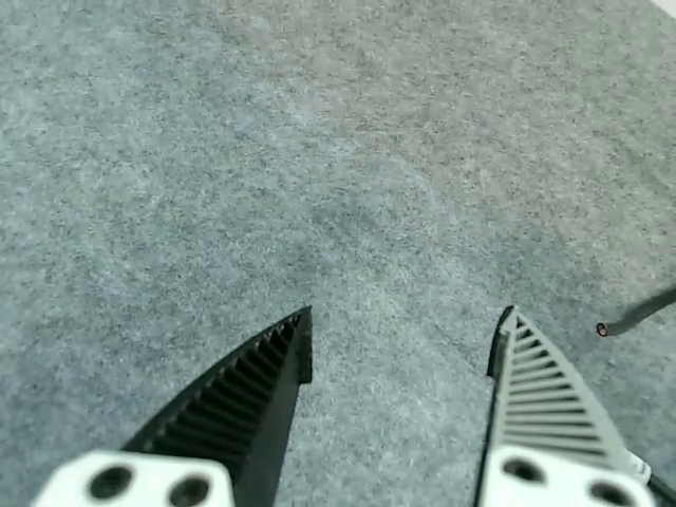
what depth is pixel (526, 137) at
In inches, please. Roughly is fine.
Depth: 10 in.

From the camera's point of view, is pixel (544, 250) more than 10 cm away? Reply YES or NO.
YES.

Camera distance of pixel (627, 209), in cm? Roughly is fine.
Approximately 26 cm.

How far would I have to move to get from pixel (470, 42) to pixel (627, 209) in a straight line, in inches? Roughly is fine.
roughly 5 in

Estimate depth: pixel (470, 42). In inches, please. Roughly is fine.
Roughly 11 in.

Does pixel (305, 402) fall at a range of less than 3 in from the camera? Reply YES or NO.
NO.

